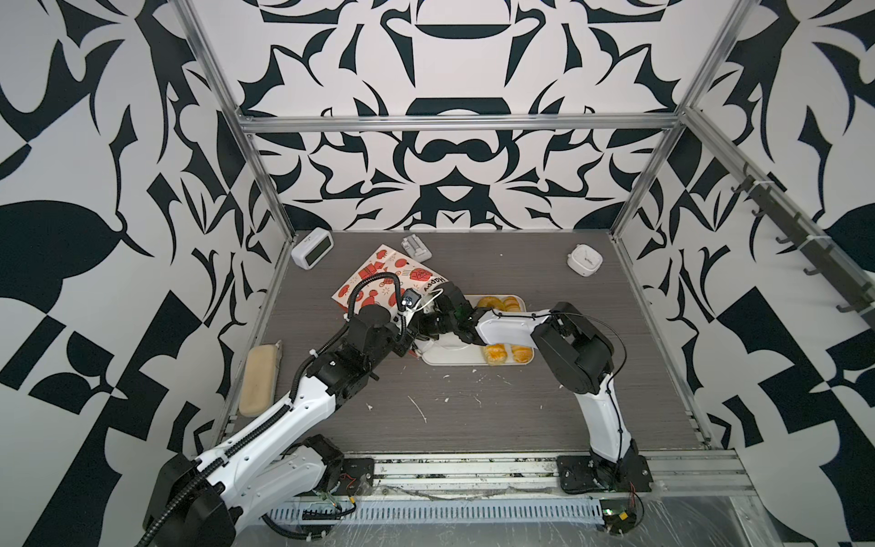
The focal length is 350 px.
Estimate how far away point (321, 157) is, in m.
1.050
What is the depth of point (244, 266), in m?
1.004
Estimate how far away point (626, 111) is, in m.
0.948
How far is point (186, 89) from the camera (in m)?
0.790
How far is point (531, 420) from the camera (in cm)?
82.8
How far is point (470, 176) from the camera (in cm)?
110.9
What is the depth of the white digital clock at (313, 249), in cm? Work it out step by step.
Edges: (297, 265), (329, 233)
Actual span: about 14.3 cm
Apparent span = sqrt((329 - 297)^2 + (265 - 233)^2) = 45 px
Distance from the camera = focal length * actual span / apparent span = 350 * 14.3 / 45 = 111.2 cm
